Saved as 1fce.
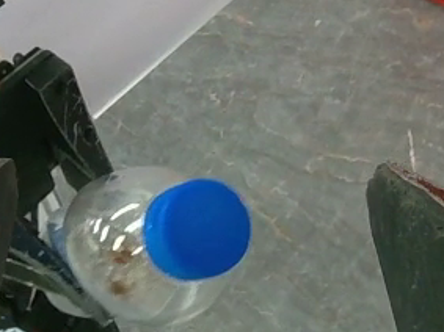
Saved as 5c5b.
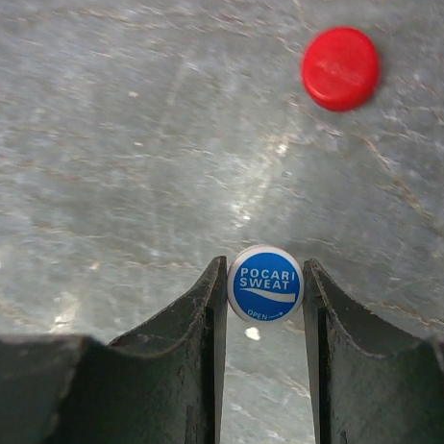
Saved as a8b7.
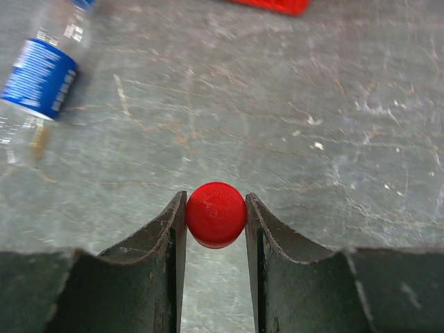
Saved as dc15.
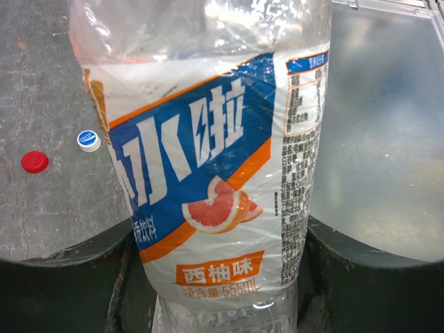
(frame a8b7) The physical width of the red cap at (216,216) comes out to 31 millimetres.
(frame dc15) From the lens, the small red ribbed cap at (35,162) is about 380 millimetres away.
